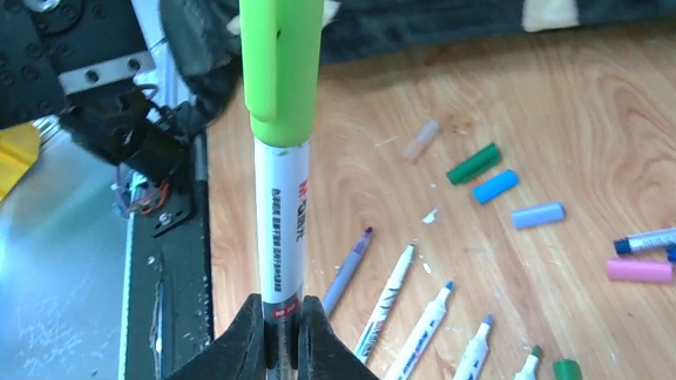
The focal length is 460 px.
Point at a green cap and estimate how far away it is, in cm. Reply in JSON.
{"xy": [486, 157], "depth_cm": 34.0}
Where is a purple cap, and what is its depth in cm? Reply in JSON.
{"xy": [548, 212], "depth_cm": 30.0}
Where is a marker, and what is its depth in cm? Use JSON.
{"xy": [435, 310], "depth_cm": 31.6}
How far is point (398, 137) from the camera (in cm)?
40.5
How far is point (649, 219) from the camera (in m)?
0.273
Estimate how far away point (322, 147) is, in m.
0.454
